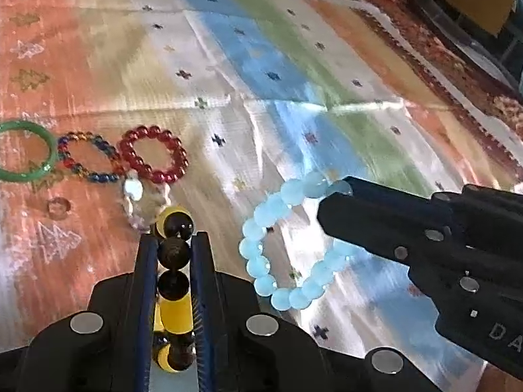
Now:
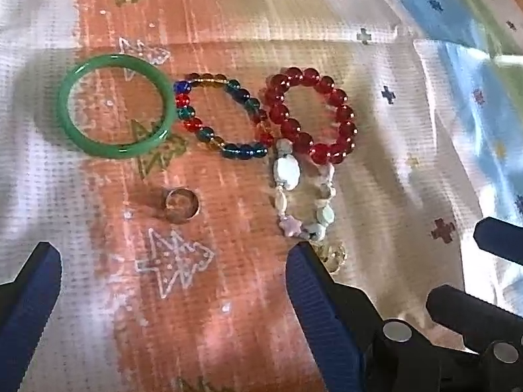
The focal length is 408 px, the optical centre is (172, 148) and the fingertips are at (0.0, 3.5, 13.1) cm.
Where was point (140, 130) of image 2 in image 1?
[34, 166]
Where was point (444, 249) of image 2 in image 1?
[268, 239]
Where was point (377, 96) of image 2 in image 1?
[208, 141]
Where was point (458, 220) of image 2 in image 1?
[280, 222]
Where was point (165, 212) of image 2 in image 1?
[49, 213]
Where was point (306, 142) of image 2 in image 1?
[147, 170]
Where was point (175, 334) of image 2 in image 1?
[55, 285]
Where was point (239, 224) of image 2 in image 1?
[100, 221]
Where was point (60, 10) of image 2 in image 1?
out of view
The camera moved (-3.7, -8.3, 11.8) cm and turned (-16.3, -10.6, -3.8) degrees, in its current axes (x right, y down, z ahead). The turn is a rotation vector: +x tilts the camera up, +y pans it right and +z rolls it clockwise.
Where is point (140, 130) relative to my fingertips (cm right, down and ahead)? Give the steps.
Same point in image 1: (34, 166)
Lens distortion: small
Without the rotation = (34, 166) rotated by (16.3, 10.6, 3.8) degrees = (115, 43)
Shift in y = 43 - 130 = -87 px
Pixels from centre = 43 - 148 = -105 px
Depth = (focal length * move down - pixels from centre * move ahead) / shift = (408 * (-8.3) - (-105) * 11.8) / (-87) = (-3386.4 - (-1239)) / (-87) = -2147.4 / (-87) = 24.7 cm
Right of the camera = (x - centre x) * depth / focal length = (140 - 172) * 24.7 / 408 = -1.9 cm
Down from the camera = (y - centre y) * depth / focal length = (130 - 148) * 24.7 / 408 = -1.1 cm
Offset = (right, down, depth) - fingertips = (-1.9, -1.1, 24.7) - (0.0, 3.5, 13.1) = (-1.9, -4.6, 11.6) cm
Between the fingers? no
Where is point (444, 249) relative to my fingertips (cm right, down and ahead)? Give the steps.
Same point in image 1: (268, 239)
Lens distortion: too large to triangulate
Depth ~ 23.3 cm
Right of the camera ~ 19.1 cm
Down from the camera ~ 7.0 cm
Offset = (right, down, depth) - fingertips = (19.1, 7.0, 23.3) - (0.0, 3.5, 13.1) = (19.1, 3.5, 10.2) cm
Between the fingers? no
